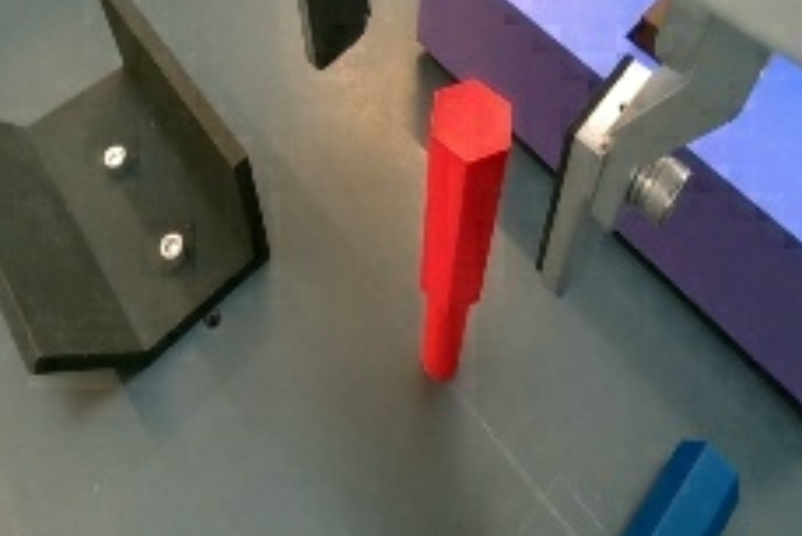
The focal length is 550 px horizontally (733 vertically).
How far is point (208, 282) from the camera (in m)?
0.22
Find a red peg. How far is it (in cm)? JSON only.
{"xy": [471, 124], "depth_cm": 13.6}
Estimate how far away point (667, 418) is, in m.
0.21
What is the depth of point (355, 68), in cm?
29.1
